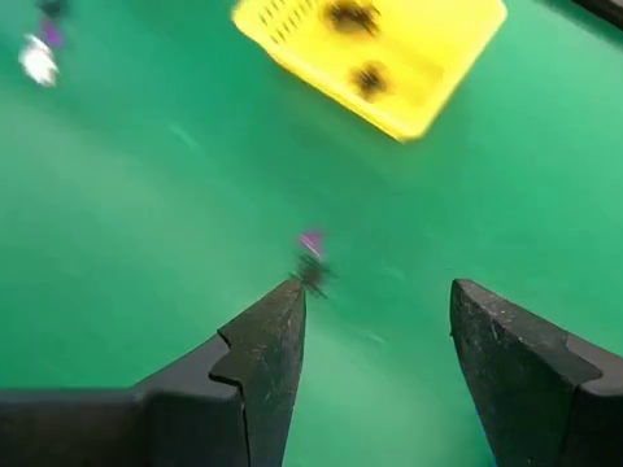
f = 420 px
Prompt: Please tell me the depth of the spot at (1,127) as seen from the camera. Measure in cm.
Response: 38.0 centimeters.

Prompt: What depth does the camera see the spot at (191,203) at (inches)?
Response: 13.5 inches.

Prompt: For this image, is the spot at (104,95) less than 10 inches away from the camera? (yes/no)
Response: No.

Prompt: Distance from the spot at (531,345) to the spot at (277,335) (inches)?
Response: 1.7 inches.

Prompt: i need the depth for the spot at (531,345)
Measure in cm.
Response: 6.7 centimeters.

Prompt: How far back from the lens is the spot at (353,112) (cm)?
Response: 33.1 centimeters.

